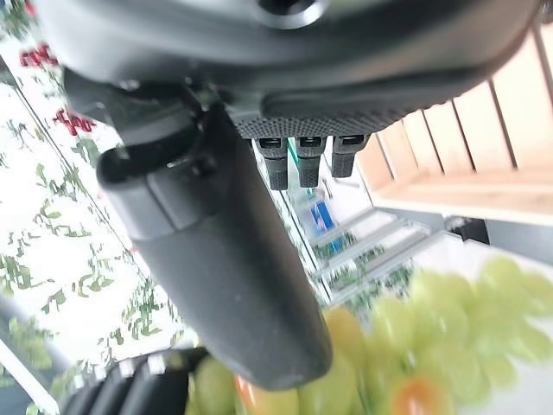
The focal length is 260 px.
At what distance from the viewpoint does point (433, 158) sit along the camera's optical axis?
0.505 m

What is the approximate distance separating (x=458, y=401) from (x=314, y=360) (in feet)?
0.195

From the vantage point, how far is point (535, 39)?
28.8 centimetres

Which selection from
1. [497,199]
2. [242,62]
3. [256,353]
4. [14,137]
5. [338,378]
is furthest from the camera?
[14,137]

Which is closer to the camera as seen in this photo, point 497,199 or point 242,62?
point 242,62

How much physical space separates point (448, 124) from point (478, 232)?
0.701 ft

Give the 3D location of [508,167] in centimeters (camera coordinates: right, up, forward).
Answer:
(34.2, 6.9, 38.5)

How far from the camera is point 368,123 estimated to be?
7.5 centimetres

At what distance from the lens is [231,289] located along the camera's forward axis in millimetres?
65

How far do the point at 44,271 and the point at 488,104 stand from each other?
4.614 ft

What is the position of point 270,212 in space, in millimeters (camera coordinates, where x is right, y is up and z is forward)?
(-1, 1, 69)

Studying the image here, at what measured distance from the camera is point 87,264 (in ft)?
3.395

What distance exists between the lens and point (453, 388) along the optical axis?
0.321ft

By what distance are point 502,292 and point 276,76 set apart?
0.105 m

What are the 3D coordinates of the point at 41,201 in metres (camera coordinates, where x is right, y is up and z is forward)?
(-0.866, 0.046, 0.969)

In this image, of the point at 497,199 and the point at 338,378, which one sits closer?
the point at 338,378

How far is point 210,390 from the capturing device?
0.385ft

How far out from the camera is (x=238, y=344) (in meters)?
0.074

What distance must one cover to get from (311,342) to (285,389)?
0.021 m

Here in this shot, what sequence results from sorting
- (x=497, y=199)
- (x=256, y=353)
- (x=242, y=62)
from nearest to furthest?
(x=242, y=62) → (x=256, y=353) → (x=497, y=199)

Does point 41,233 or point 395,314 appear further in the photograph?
point 41,233

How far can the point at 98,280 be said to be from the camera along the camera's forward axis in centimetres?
104.9
